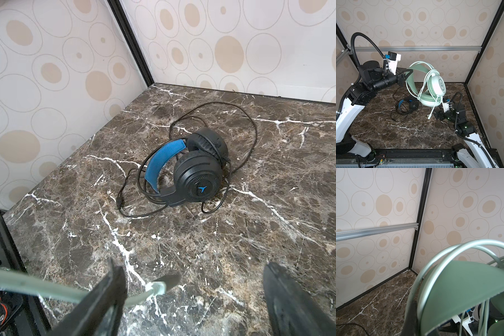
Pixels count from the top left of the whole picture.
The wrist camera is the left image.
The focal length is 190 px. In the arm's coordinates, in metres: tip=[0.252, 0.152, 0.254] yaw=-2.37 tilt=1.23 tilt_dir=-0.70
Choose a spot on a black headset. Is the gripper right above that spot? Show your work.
Black headset: at (189, 171)
Going straight down, the gripper lands at: (240, 323)
Gap right in the image ≈ -0.050 m
Gap up in the image ≈ 0.198 m
Image right, in the arm's axes = (cos(yaw), sin(yaw)) = (cos(-2.37), sin(-2.37)) = (-0.717, -0.697)
Image up, in the arm's axes = (-sin(yaw), cos(yaw)) = (0.697, -0.717)
Move = gap right × image right + gap up × image up = -0.050 × (-0.717, -0.697) + 0.198 × (0.697, -0.717) = (0.174, -0.107) m
Goal = tip + move = (0.252, 0.152) + (0.174, -0.107) = (0.426, 0.045) m
Length of the move = √(0.174² + (-0.107)²) = 0.204 m
Lined up (within 0.02 m)? 0.204 ≥ 0.02, so no
